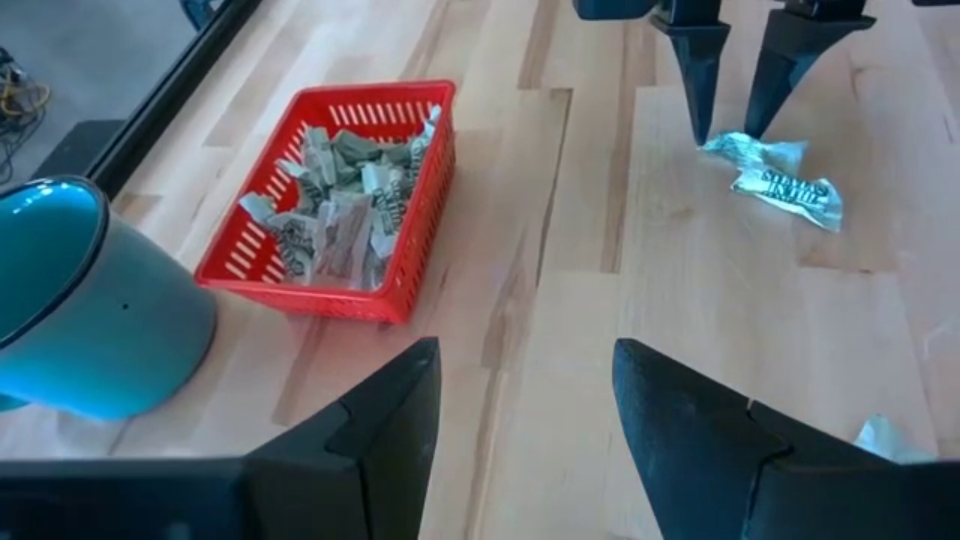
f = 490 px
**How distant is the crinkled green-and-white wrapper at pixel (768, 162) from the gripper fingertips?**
Looks like 235mm.

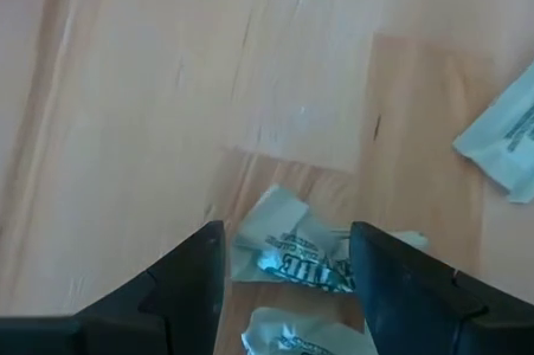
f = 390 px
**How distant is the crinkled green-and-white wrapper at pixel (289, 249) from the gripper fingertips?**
Looks like 4mm.

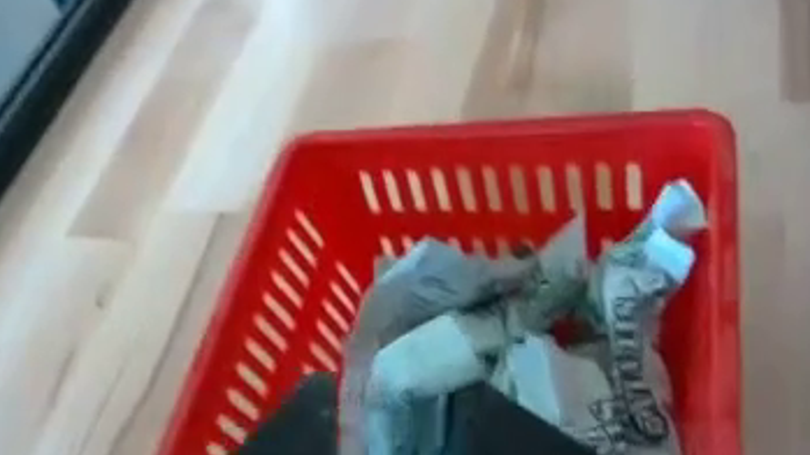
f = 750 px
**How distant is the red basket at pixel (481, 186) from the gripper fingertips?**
Looks like 105mm.

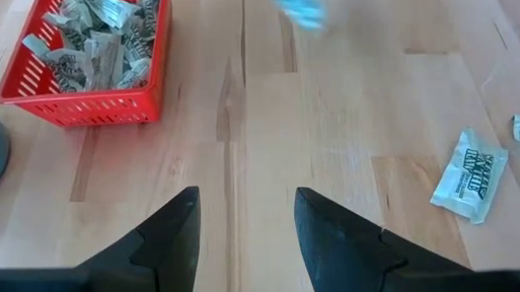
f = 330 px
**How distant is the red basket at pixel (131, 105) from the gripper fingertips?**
Looks like 147mm.

